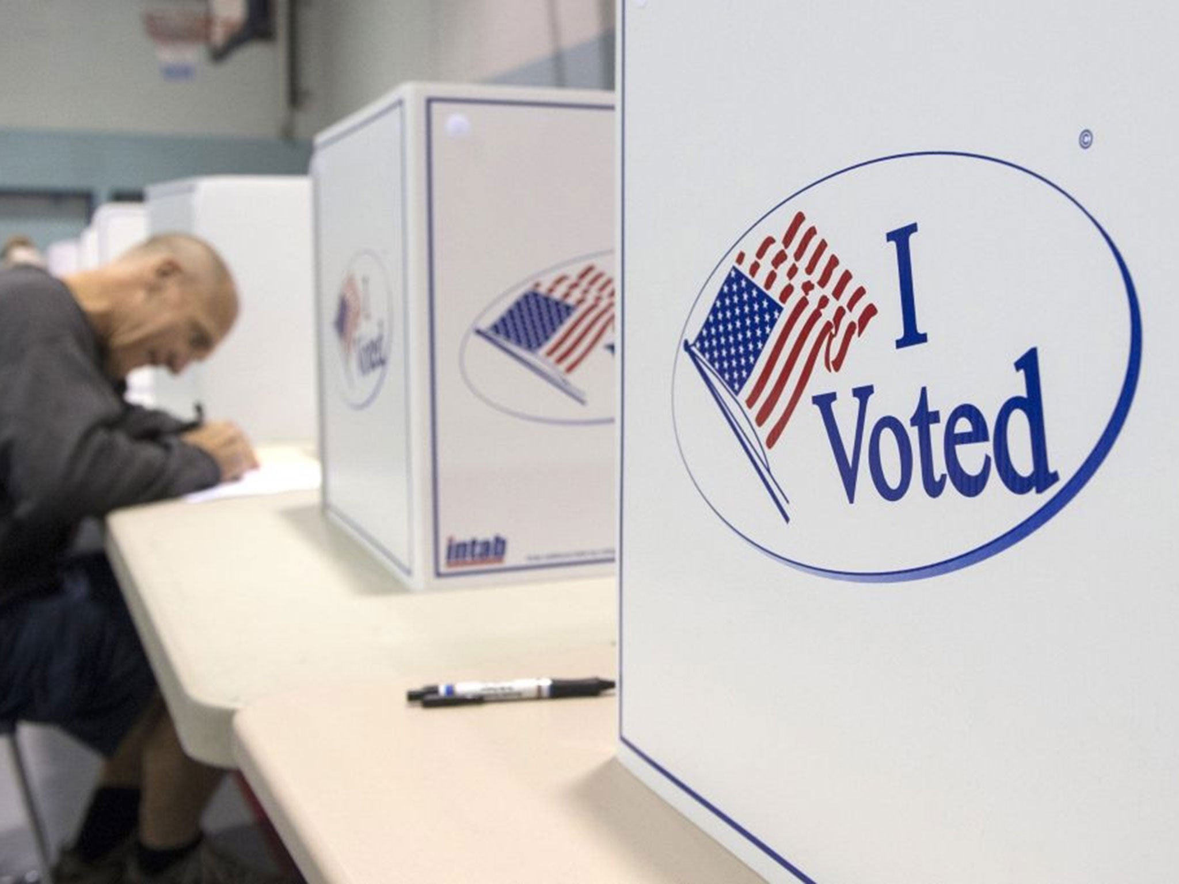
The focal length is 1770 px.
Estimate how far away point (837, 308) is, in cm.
89.7
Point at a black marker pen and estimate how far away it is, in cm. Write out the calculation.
Pixel: (507, 690)
Edges: (406, 697), (613, 685)
Size in pixels = √((613 − 406)² + (697 − 685)²) = 207 px
Physical size ≈ 13.9 cm
Distance from the camera = focal length × physical size / size in pixels = 1770 × 13.9 / 207 = 118.9 cm
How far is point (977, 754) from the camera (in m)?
0.843
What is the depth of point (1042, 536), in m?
0.810
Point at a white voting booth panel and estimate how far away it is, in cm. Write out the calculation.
Pixel: (471, 331)
Edges: (463, 87), (478, 582)
Size in pixels = √((478 − 463)² + (582 − 87)²) = 495 px
Physical size ≈ 40.2 cm
Distance from the camera = focal length × physical size / size in pixels = 1770 × 40.2 / 495 = 143.7 cm
